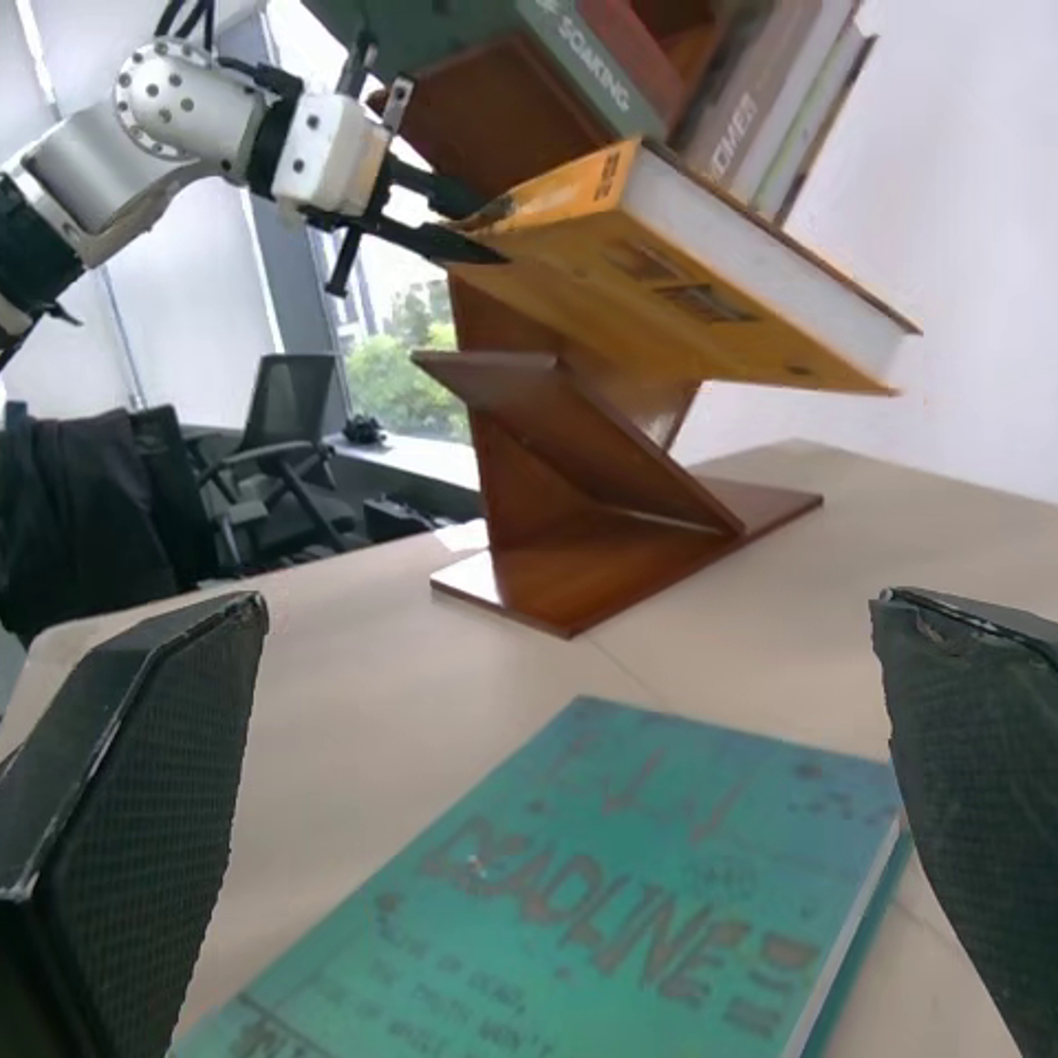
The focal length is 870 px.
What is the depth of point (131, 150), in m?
0.419
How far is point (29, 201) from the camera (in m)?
0.416
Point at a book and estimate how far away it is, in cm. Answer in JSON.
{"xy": [677, 265], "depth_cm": 39.0}
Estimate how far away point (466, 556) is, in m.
0.733
